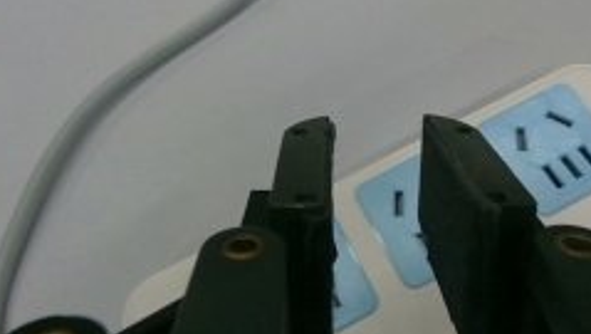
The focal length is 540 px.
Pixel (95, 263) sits 7.8 inches from the camera.
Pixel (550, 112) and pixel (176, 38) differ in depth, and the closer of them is pixel (550, 112).
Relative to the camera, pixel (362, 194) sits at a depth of 6.3 inches.
